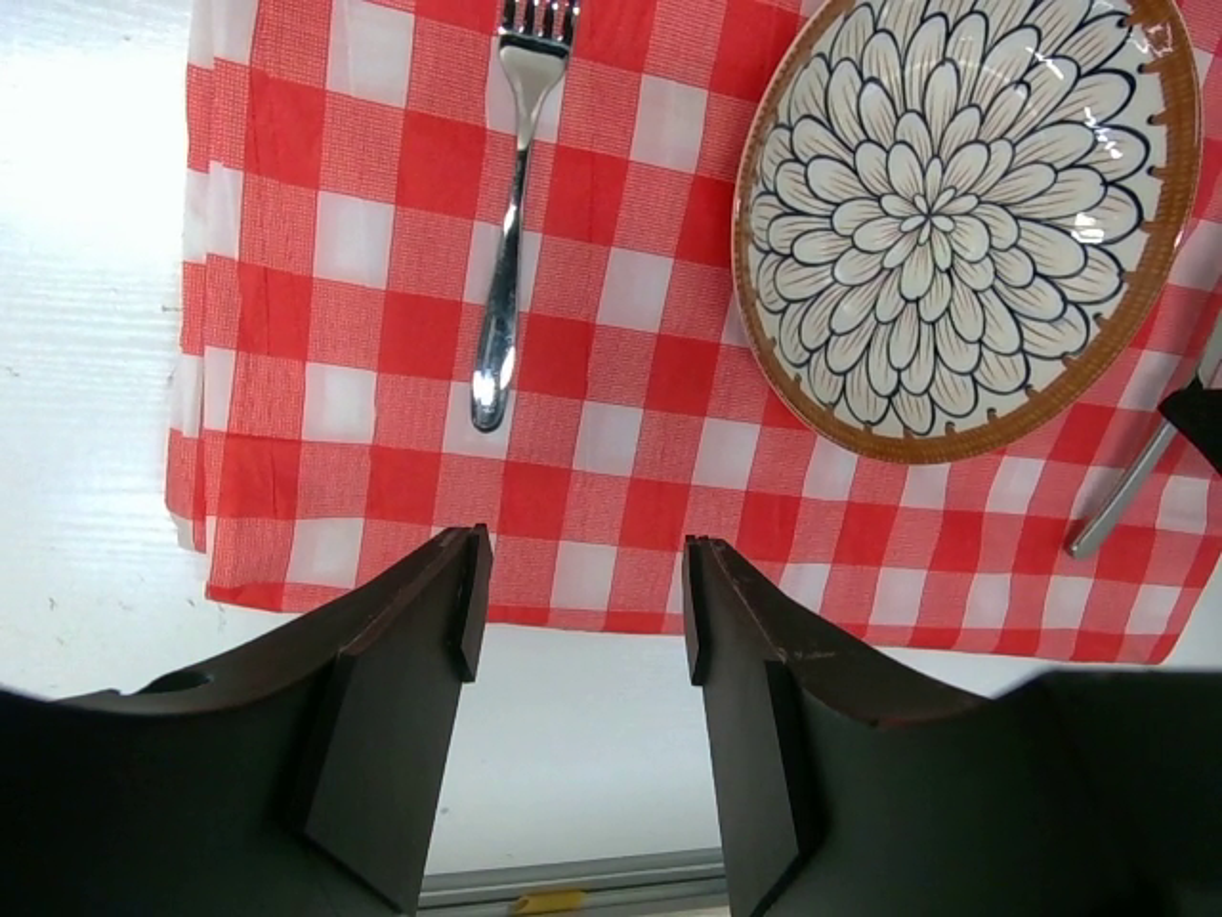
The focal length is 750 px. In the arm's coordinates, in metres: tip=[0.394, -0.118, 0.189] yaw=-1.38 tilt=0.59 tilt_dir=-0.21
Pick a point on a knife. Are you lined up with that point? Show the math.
Knife: at (1104, 520)
Where the gripper would land: (492, 369)
Gap right in the picture ≈ 0.326 m
Gap up in the picture ≈ -0.096 m
Picture right, in the arm's axes = (cos(yaw), sin(yaw)) = (cos(-1.38), sin(-1.38)) = (0.190, -0.982)
Picture up, in the arm's axes = (-sin(yaw), cos(yaw)) = (0.982, 0.190)
Move = gap right × picture right + gap up × picture up = 0.326 × (0.190, -0.982) + (-0.096) × (0.982, 0.190) = (-0.032, -0.338) m
Goal = tip + move = (0.394, -0.118) + (-0.032, -0.338) = (0.362, -0.456) m
Length of the move = √((-0.032)² + (-0.338)²) = 0.340 m
Lined up (within 0.02 m)? 0.340 ≥ 0.02, so no
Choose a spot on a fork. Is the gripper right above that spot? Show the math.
Fork: at (537, 33)
Where the gripper would land: (492, 369)
Gap right in the picture ≈ 0.021 m
Gap up in the picture ≈ 0.122 m
Picture right, in the arm's axes = (cos(yaw), sin(yaw)) = (cos(-1.38), sin(-1.38)) = (0.190, -0.982)
Picture up, in the arm's axes = (-sin(yaw), cos(yaw)) = (0.982, 0.190)
Move = gap right × picture right + gap up × picture up = 0.021 × (0.190, -0.982) + 0.122 × (0.982, 0.190) = (0.124, 0.003) m
Goal = tip + move = (0.394, -0.118) + (0.124, 0.003) = (0.518, -0.115) m
Length of the move = √(0.124² + 0.003²) = 0.124 m
Lined up (within 0.02 m)? 0.124 ≥ 0.02, so no
